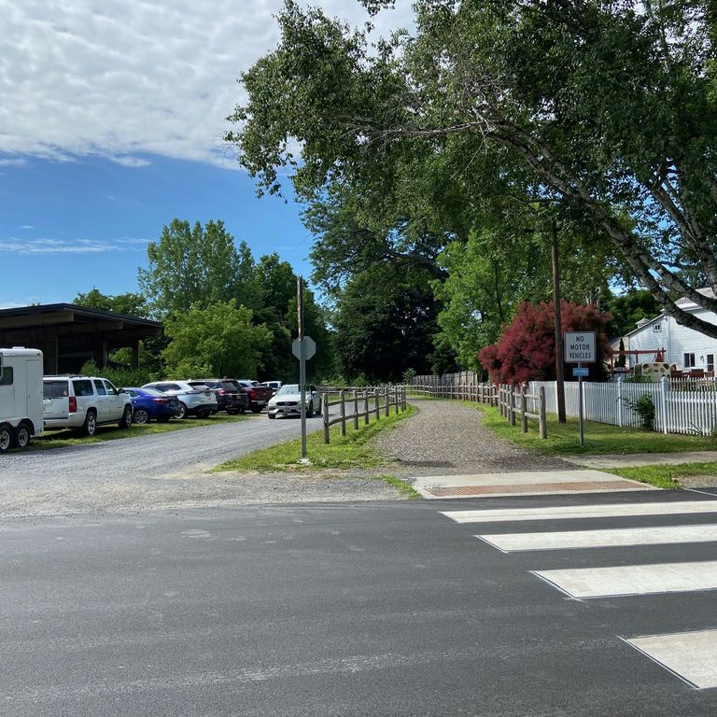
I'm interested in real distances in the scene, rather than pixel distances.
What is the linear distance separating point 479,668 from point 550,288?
104 ft

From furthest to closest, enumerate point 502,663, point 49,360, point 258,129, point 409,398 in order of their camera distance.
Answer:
point 409,398 > point 49,360 > point 258,129 > point 502,663

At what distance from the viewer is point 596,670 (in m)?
4.04

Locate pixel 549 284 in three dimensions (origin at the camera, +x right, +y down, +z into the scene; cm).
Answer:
(928, -361, 3453)

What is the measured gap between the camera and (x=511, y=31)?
1395cm

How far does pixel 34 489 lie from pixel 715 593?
10.1 m

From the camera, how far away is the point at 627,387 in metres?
21.4

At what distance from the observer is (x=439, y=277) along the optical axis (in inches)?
2146

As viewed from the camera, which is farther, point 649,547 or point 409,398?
point 409,398

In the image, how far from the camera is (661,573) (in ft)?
19.4

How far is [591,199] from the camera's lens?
14.2m

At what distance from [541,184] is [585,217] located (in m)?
2.90

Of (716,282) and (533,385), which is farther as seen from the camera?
(533,385)

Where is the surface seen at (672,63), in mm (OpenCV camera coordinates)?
(5843, -5478, 13219)

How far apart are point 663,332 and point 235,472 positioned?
41.8 meters

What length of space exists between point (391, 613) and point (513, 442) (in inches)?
517

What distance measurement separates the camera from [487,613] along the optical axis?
5.00m

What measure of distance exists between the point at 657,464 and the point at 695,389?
732 cm

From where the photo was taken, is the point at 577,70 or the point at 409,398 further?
the point at 409,398

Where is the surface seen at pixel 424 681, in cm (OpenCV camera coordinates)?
(36, 178, 391)

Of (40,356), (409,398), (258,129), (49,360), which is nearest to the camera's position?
(258,129)

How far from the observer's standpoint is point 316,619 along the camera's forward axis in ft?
16.2

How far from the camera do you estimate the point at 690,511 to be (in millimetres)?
8734
